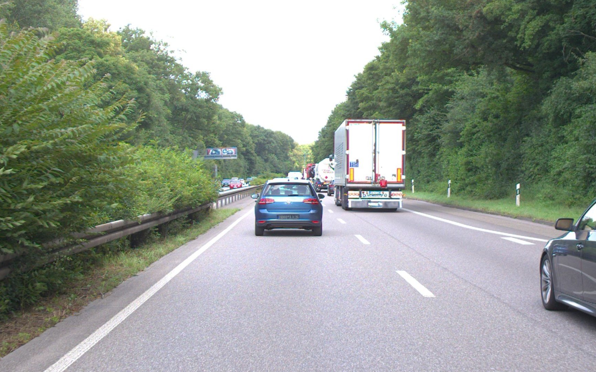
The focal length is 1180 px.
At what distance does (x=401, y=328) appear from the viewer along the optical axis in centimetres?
1191

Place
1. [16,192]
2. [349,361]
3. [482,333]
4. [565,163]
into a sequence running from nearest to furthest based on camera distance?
1. [349,361]
2. [16,192]
3. [482,333]
4. [565,163]

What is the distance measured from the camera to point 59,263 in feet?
46.8

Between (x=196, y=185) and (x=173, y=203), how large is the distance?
546cm

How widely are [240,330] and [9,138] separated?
3.04m

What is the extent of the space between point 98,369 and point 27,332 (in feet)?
7.48

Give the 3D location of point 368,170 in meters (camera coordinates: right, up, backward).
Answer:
(2.97, 0.64, -50.18)

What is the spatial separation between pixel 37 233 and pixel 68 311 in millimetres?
1799

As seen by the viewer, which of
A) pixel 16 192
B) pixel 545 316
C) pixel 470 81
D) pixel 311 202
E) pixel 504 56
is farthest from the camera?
pixel 470 81

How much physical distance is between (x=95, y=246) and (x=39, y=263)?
3922 millimetres

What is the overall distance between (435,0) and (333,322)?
47257mm

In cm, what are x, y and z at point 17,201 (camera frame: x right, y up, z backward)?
(-249, -14, -1048)

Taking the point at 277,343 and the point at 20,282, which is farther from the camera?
the point at 20,282

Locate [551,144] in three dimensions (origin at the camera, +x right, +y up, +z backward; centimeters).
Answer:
(1213, 198, -5652)

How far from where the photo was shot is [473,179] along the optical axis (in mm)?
74019

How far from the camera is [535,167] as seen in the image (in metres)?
57.3

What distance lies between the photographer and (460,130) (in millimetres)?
77066

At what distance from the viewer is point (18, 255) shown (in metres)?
11.0

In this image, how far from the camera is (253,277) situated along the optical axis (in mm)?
17623

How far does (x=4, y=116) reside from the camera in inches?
423

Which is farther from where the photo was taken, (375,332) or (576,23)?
(576,23)

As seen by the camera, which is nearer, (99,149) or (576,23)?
(99,149)

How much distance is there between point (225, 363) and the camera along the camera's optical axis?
9660 millimetres
